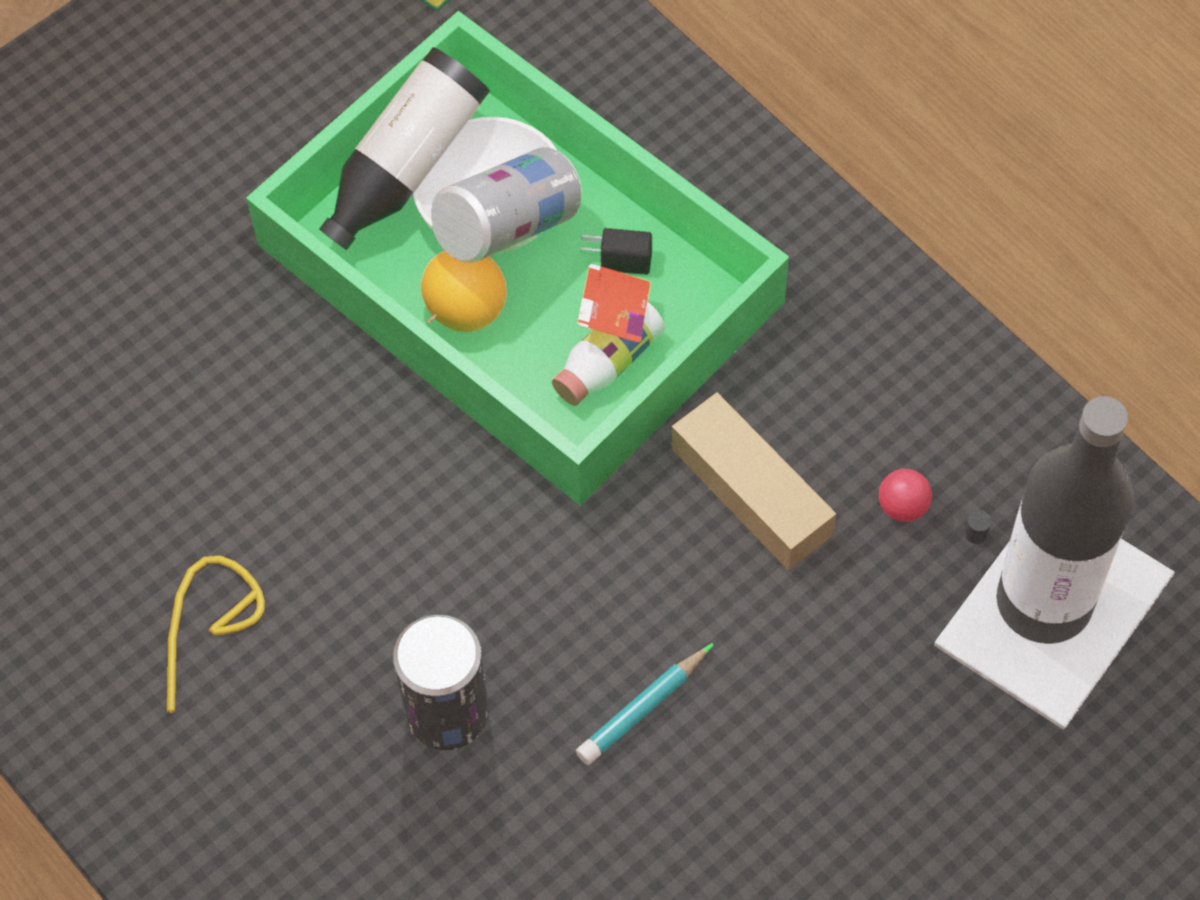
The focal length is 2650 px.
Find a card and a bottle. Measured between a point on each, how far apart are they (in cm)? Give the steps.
Card: pixel (614, 303), depth ≈ 220.2 cm
Bottle: pixel (404, 144), depth ≈ 221.9 cm
Gap in the image plane ≈ 22.1 cm
Depth gap = 221.9 - 220.2 = 1.7 cm
Total distance = √(gap in the image plane² + depth gap²) = √(22.1² + 1.7²) = 22.2 cm
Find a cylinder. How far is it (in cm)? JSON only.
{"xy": [977, 527], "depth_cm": 214.1}
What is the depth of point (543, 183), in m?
2.184
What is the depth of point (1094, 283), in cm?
320.2
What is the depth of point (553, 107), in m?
2.296
